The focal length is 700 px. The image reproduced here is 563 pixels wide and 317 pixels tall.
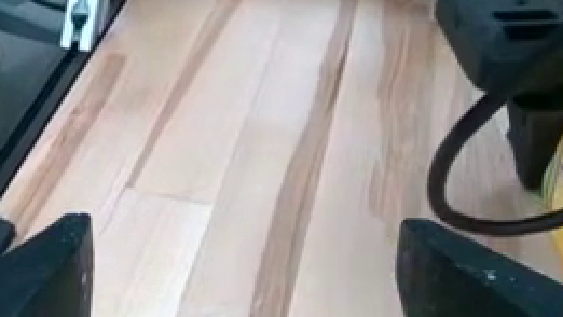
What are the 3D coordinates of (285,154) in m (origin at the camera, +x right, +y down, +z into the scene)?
(0.001, -0.002, 0.349)

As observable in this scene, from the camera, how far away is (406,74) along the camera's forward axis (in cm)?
39.6

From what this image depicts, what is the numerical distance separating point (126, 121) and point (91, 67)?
5.1cm

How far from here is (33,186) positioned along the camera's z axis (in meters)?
0.326

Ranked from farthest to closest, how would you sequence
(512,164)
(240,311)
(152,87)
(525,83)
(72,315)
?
(152,87) → (512,164) → (240,311) → (525,83) → (72,315)

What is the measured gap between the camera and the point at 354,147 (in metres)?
0.354

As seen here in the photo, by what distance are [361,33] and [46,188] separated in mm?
206

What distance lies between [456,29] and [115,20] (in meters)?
0.229

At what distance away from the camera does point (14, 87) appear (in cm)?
159.3

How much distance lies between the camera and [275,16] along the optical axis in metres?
0.431

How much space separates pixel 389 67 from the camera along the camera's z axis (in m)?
0.399

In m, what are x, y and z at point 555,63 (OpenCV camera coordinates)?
(0.093, -0.033, 0.255)

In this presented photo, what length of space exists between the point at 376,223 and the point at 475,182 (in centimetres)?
5.5

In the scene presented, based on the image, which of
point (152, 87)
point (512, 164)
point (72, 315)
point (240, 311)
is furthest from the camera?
point (152, 87)

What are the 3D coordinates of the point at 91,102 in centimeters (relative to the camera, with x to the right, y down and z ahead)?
(-10.4, -3.1, 37.0)

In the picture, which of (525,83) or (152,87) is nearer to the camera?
(525,83)

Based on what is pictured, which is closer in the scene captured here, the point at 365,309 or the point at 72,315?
the point at 72,315

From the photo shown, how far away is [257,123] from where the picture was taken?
1.192ft

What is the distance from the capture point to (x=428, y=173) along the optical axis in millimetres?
345

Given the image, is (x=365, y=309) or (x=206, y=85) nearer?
(x=365, y=309)

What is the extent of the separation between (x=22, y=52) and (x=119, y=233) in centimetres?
152.7

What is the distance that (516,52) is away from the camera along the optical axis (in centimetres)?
25.0

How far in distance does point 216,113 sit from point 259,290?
0.111m
